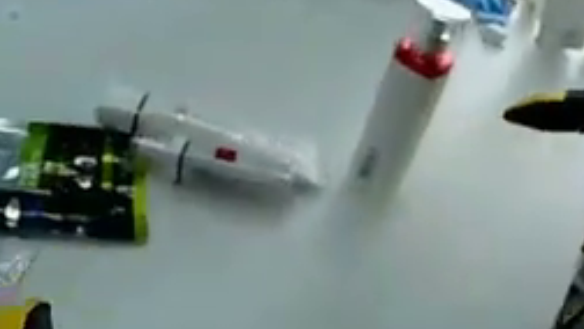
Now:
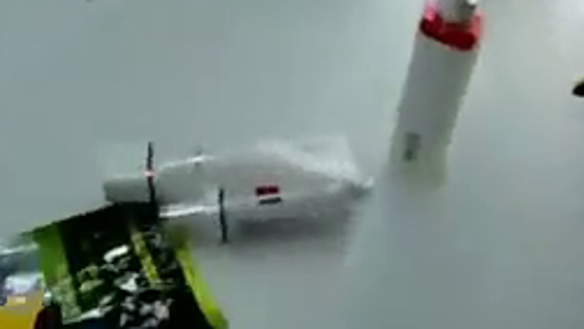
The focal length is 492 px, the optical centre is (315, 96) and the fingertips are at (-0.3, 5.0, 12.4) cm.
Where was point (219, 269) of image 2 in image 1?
[164, 199]
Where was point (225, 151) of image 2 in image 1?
[207, 119]
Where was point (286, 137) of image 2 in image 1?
[265, 130]
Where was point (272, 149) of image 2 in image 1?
[248, 132]
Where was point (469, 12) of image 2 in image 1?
[440, 46]
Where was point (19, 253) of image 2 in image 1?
[10, 134]
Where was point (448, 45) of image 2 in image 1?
[415, 71]
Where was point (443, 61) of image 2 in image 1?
[410, 87]
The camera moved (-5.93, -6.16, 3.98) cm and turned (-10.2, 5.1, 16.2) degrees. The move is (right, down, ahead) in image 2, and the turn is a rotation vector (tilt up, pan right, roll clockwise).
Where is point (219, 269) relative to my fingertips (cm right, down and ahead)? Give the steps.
Match in image 1: (164, 199)
Lens distortion: small
With the camera's turn undone = (164, 199) rotated by (10.2, -5.1, -16.2) degrees = (143, 157)
Parallax in y = 157 - 269 = -112 px
Pixels from centre = 157 - 96 = 61 px
Depth = (focal length * move down - pixels from centre * move ahead) / parallax = (492 * (-6.16) - 61 * 3.98) / (-112) = (-3030.72 - 242.78) / (-112) = -3273.5 / (-112) = 29.2 cm
Right of the camera ~ -6.1 cm
Down from the camera ~ 10.9 cm
Offset = (right, down, depth) - fingertips = (-6.1, 10.9, 29.2) - (-0.3, 5.0, 12.4) = (-5.8, 5.9, 16.8) cm
Is that point where the fingertips would close? no
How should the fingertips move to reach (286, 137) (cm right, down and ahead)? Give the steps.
Match in image 1: (265, 130)
Lens distortion: small
With the camera's turn undone = (265, 130) rotated by (10.2, -5.1, -16.2) degrees = (220, 62)
Parallax in y = 62 - 137 = -75 px
Pixels from centre = 62 - 96 = -34 px
Depth = (focal length * move down - pixels from centre * move ahead) / parallax = (492 * (-6.16) - (-34) * 3.98) / (-75) = (-3030.72 - (-135.32)) / (-75) = -2895.4 / (-75) = 38.6 cm
Right of the camera = (x - centre x) * depth / focal length = (286 - 315) * 38.6 / 492 = -2.3 cm
Down from the camera = (y - centre y) * depth / focal length = (137 - 96) * 38.6 / 492 = 3.2 cm
Offset = (right, down, depth) - fingertips = (-2.3, 3.2, 38.6) - (-0.3, 5.0, 12.4) = (-2.0, -1.8, 26.2) cm
Is that point where the fingertips would close? no
